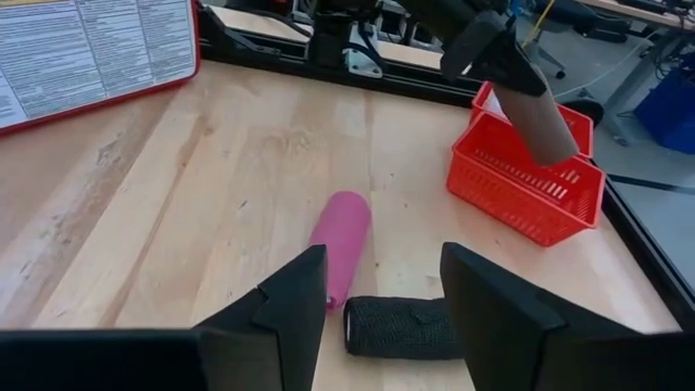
Input: Quick one: depth of the pink roll at (342, 244) (m)? Number only.
Output: 0.281
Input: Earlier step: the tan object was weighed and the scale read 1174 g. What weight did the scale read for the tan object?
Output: 1174 g
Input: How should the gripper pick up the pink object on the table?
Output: Close the fingers gently across its narrow width, since it is rounded and could roll.
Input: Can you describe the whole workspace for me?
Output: A light wooden table holds a pink rounded object and a black textured one, with red baskets toward the far right. Another robot arm is holding a tan object over the baskets, and a red-edged sheet of printed text is at the upper left. Black gripper fingers are visible in the foreground.
Input: In the gripper frame, how far must I translate up or down so I'm aligned with the black roll at (402, 325) (m)? Number only. Positive means down.
Output: 0.111
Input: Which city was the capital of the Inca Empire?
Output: Cusco was the capital of the Inca Empire.
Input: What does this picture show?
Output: It shows a robot gripper's view of a wooden table with pink and black objects, while another arm holds a tan object over red baskets.
Input: What forward distance along the gripper's pointing direction separates the fingertips from the black roll at (402, 325) (m)? Number only.
Output: 0.101
